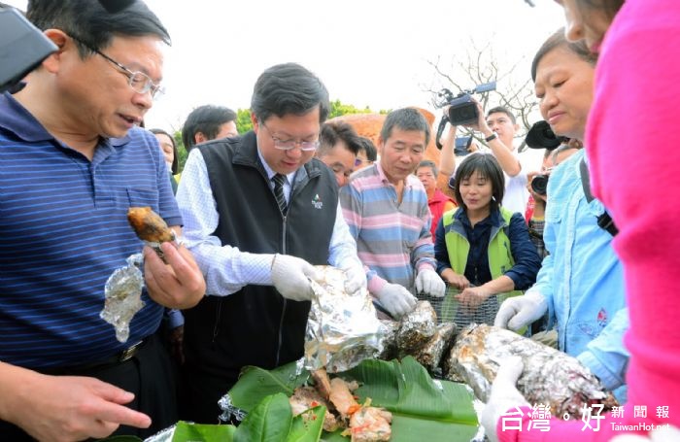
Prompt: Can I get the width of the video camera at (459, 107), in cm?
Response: 20.7

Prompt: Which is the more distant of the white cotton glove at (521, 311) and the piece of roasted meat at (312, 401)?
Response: white cotton glove

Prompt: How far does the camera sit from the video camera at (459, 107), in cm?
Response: 277.3

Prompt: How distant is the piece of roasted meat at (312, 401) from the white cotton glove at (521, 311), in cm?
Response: 56.8

